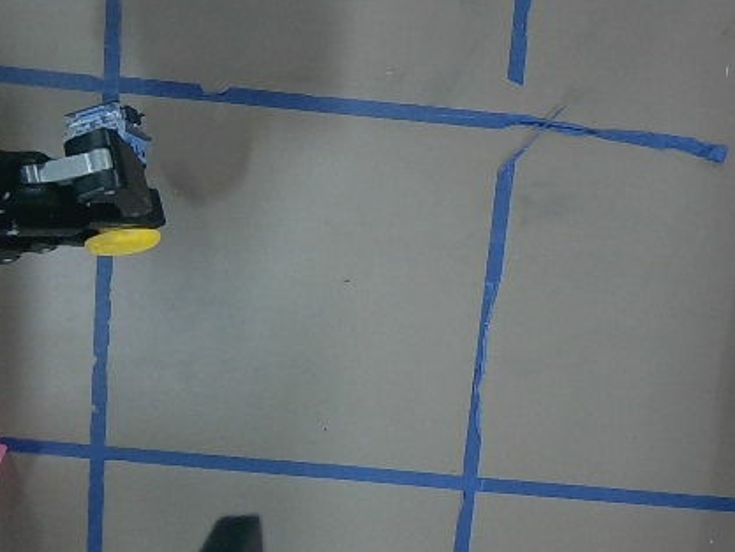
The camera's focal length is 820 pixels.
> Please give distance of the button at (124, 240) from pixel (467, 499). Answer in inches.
11 inches
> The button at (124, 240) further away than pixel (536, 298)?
no
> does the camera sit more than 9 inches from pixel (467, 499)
yes
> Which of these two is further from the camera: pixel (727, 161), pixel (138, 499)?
pixel (138, 499)
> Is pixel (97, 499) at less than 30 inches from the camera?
yes
